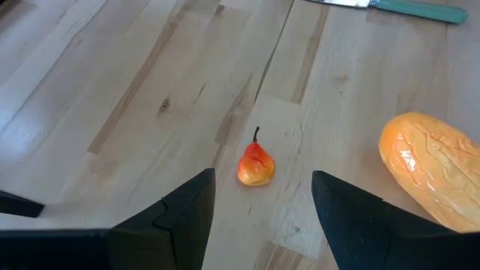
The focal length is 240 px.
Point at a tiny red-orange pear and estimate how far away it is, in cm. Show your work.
Pixel: (256, 169)
Edge pixels: (245, 152), (274, 167)
Size in pixels = √((274 - 245)² + (167 - 152)²) = 33 px
True size ≈ 2.6 cm
Distance from the camera = focal length · true size / size in pixels = 240 · 2.6 / 33 = 18.9 cm
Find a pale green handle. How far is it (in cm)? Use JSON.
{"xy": [447, 13], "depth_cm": 27.2}
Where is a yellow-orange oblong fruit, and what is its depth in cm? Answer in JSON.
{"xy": [429, 153], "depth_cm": 16.0}
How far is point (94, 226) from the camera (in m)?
0.195
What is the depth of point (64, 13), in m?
0.301
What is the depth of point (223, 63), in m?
0.261
